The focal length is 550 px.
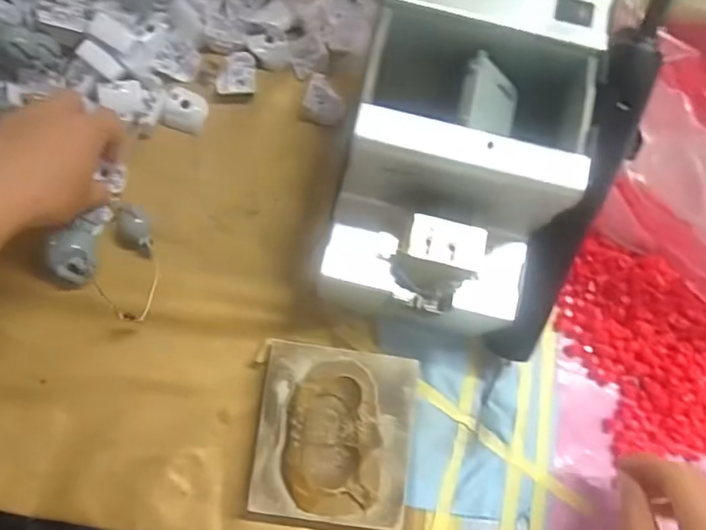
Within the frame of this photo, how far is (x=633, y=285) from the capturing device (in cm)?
43.8

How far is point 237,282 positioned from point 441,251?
16.3cm

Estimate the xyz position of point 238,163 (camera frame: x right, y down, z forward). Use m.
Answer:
(-0.091, -0.077, 0.437)

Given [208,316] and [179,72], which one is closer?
[208,316]

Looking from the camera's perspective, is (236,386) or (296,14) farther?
(296,14)

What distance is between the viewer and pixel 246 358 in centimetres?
39.0

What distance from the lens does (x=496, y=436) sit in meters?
0.397

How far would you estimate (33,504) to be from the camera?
34.5cm

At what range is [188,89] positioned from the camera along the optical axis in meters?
0.448

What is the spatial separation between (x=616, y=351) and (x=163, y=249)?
34.6 centimetres

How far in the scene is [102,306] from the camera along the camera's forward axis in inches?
14.64

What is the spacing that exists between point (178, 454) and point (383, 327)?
0.172 metres

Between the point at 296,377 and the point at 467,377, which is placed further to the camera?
the point at 467,377

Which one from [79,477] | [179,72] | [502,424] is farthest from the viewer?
[179,72]

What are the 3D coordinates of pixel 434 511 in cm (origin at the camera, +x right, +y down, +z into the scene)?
(5.7, 17.4, 37.5)

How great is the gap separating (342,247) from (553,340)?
0.193 meters

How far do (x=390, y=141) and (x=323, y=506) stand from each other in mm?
230

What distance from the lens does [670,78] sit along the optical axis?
49.0 centimetres

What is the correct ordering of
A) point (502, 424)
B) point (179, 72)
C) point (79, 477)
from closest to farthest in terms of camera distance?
point (79, 477), point (502, 424), point (179, 72)

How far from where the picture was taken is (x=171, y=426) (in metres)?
0.369

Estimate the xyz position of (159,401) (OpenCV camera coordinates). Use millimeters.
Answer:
(-138, 97, 373)

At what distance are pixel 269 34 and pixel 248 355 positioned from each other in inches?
10.15

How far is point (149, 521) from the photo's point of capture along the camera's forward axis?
0.348 m
